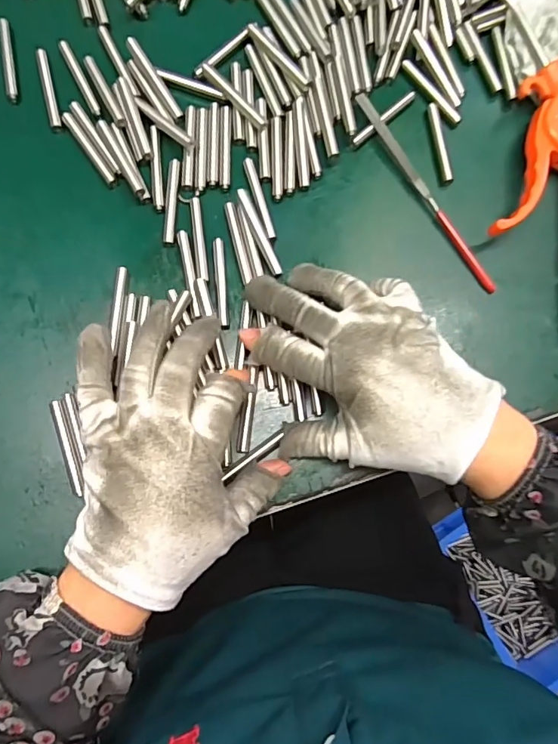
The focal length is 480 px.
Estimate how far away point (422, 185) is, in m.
0.323
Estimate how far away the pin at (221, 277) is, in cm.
30.7
